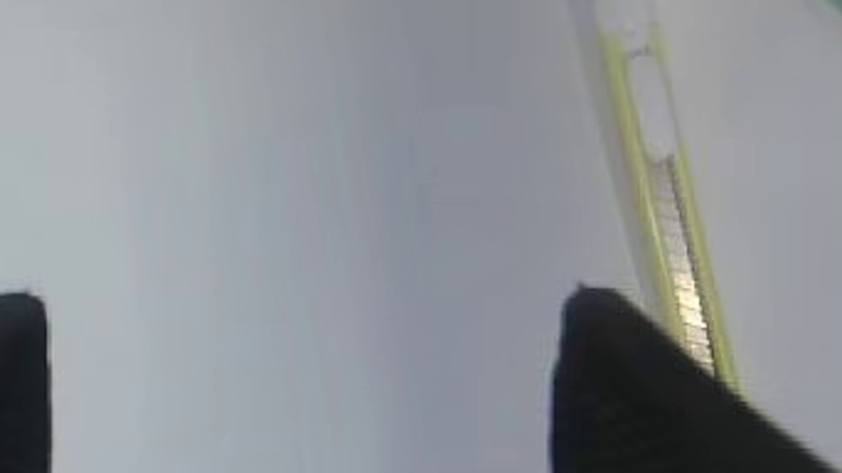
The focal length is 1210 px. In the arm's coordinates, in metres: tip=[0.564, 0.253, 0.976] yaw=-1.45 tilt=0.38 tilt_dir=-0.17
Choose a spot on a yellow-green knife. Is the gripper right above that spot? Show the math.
Yellow-green knife: at (663, 185)
Where the gripper would land: (205, 174)
Offset right in the picture ≈ 0.125 m
Offset up in the picture ≈ -0.003 m
Picture right, in the arm's axes = (cos(yaw), sin(yaw)) = (cos(-1.45), sin(-1.45)) = (0.121, -0.993)
Picture up, in the arm's axes = (-sin(yaw), cos(yaw)) = (0.993, 0.121)
Move = offset right × picture right + offset up × picture up = 0.125 × (0.121, -0.993) + (-0.003) × (0.993, 0.121) = (0.012, -0.124) m
New position = tip + move = (0.564, 0.253) + (0.012, -0.124) = (0.576, 0.129) m
Length of the move = √(0.012² + (-0.124)²) = 0.125 m
Lined up (within 0.02 m)? 0.125 ≥ 0.02, so no
